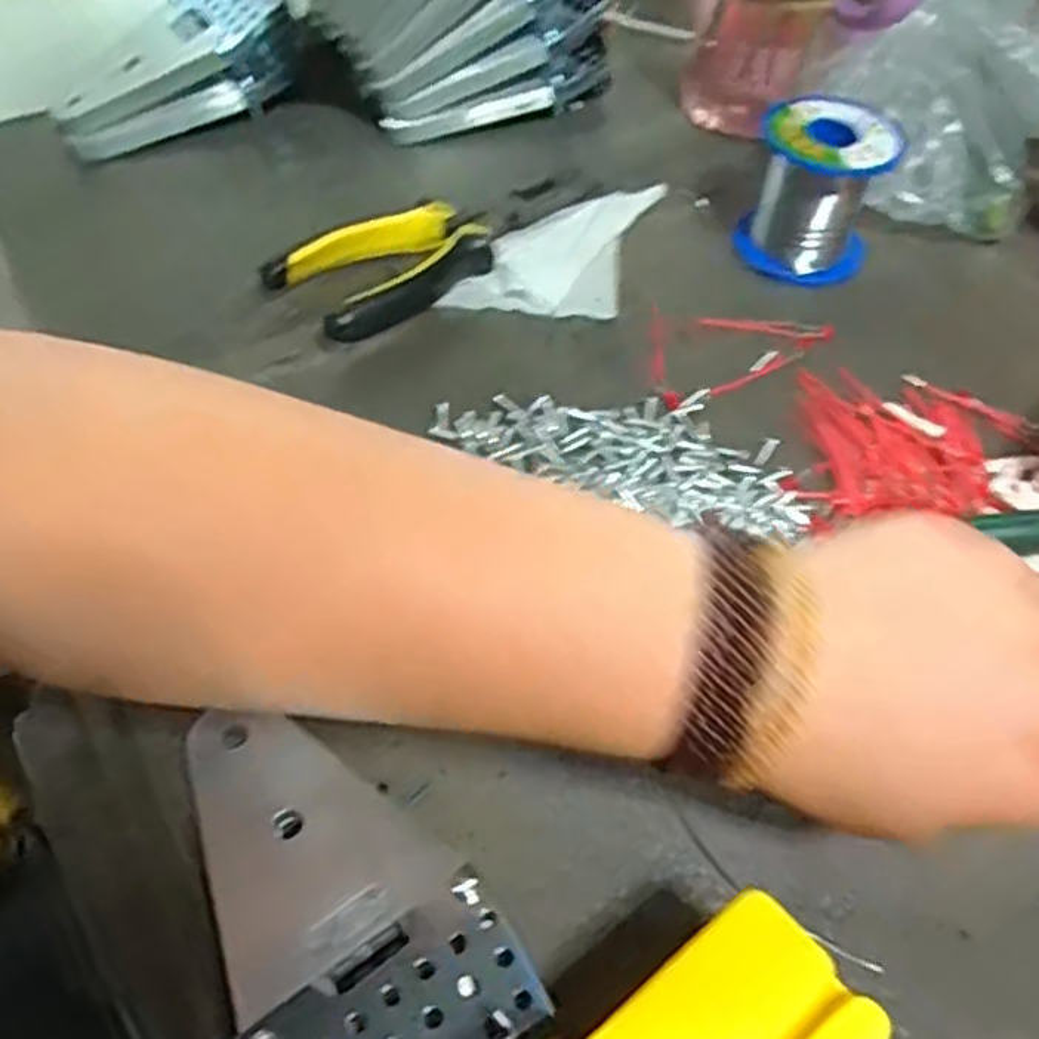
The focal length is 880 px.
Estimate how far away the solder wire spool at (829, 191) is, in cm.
43.2
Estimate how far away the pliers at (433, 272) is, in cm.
43.0
